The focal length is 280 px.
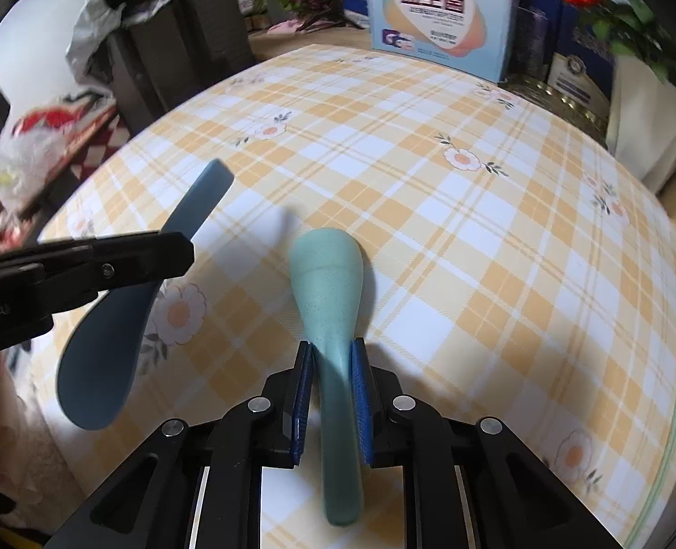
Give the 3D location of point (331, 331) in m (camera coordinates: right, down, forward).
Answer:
(-0.003, 0.024, 0.119)

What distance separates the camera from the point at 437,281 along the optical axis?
14.3cm

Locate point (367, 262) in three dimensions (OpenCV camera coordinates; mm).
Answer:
(16, -7, 153)

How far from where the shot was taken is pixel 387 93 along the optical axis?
0.846 ft

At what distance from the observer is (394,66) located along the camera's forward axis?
309 mm

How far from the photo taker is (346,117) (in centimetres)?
23.3

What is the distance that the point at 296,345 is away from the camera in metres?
0.132

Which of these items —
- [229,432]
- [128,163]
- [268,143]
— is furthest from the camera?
[128,163]

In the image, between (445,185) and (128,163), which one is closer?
(445,185)

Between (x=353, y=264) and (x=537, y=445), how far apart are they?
0.441 feet

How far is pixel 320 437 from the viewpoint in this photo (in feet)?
0.362

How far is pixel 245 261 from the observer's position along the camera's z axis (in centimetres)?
16.0

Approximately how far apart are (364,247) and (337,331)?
0.187 ft

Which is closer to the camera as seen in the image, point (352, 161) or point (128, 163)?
point (352, 161)

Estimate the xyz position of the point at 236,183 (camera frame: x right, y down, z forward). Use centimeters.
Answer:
(-7.7, -7.0, 19.7)

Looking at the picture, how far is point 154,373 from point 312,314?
10.0cm

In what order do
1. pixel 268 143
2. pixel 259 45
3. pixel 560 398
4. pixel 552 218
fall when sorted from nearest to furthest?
pixel 560 398
pixel 552 218
pixel 268 143
pixel 259 45

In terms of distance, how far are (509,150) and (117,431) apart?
0.362m

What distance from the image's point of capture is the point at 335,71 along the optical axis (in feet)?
0.999

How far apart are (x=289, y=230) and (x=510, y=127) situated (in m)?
0.248

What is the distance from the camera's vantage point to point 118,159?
0.861 feet

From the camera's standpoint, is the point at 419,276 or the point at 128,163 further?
the point at 128,163

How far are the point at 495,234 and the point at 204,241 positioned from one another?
0.613 ft
